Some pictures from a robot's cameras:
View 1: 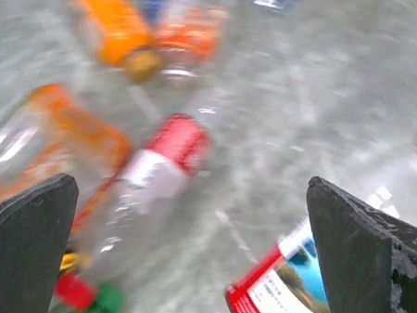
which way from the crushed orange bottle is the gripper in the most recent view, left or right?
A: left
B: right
B
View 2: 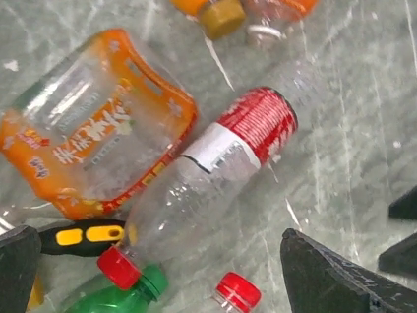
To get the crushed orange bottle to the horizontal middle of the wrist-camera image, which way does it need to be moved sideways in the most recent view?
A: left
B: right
B
